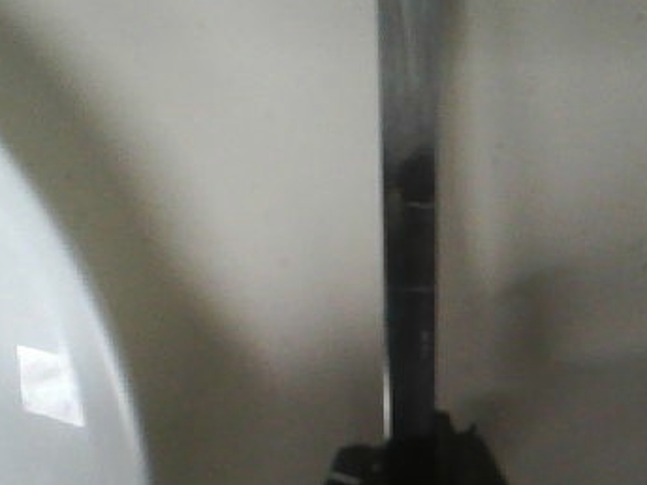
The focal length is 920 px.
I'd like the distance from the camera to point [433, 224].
~125 millimeters
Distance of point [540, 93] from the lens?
~123 millimeters
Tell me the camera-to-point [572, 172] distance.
~124 millimeters
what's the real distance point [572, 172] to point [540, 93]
~11 millimeters
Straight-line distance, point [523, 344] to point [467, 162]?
~26 millimeters
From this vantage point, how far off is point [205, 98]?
~128 millimeters
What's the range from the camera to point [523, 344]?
~126 millimeters
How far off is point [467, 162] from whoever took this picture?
~125 millimeters
